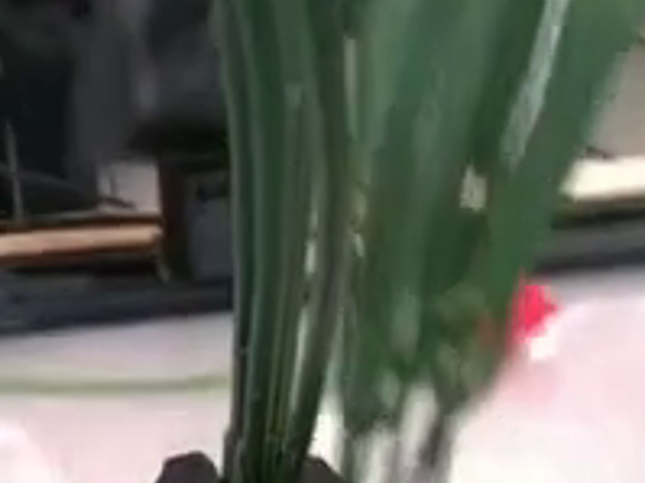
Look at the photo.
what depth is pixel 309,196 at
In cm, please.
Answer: It's 9.8 centimeters away.
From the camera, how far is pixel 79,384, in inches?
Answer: Around 19.3 inches.
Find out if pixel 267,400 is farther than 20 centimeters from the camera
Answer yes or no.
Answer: no
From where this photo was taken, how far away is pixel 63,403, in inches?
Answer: It's about 18.6 inches away.
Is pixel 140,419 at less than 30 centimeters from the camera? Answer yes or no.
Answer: no
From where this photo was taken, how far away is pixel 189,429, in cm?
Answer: Estimated at 45.7 centimeters.
